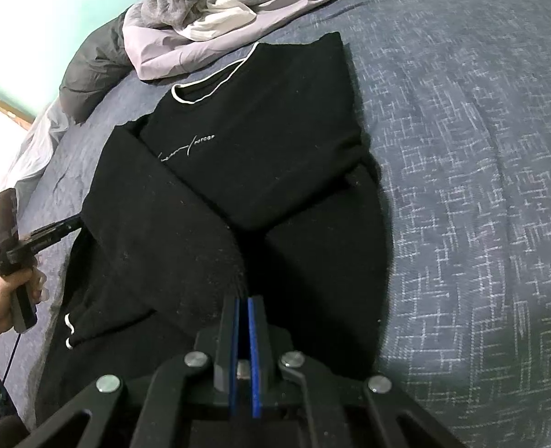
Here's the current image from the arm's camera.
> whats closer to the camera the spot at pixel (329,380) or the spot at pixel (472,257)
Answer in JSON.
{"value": "spot at pixel (329,380)"}
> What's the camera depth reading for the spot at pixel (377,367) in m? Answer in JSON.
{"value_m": 0.136}
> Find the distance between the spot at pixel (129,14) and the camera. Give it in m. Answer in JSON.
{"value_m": 0.512}
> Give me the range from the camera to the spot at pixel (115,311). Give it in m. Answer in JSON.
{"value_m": 0.240}
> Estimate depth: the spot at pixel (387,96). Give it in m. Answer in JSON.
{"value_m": 0.215}
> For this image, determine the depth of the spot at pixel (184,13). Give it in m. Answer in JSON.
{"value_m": 0.387}
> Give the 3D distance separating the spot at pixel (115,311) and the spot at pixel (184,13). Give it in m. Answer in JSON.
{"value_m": 0.495}
